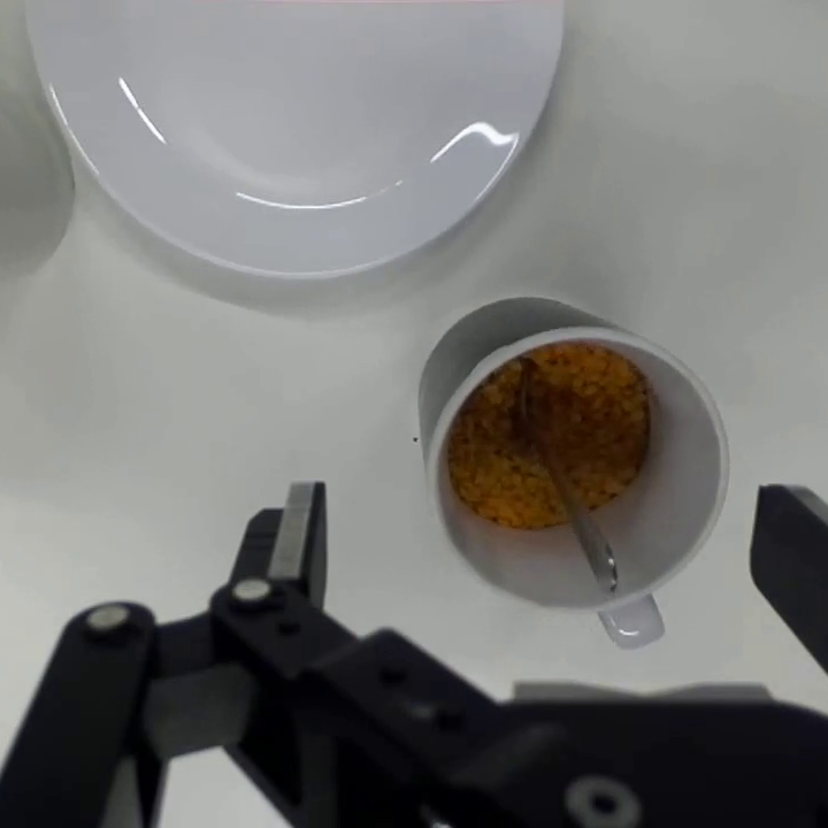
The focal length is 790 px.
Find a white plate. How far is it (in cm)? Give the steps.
Pixel: (298, 130)
Opposite edges: (70, 138), (527, 138)
Size in pixels = 527 - 70 = 457 px
Real size: about 16.8 cm
Depth = focal length * real size / size in pixels = 790 * 16.8 / 457 = 29.0 cm
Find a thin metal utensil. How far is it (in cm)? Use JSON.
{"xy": [528, 429], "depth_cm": 28.3}
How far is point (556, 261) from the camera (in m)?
0.31
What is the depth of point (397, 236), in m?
0.30
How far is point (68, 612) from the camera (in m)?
0.35
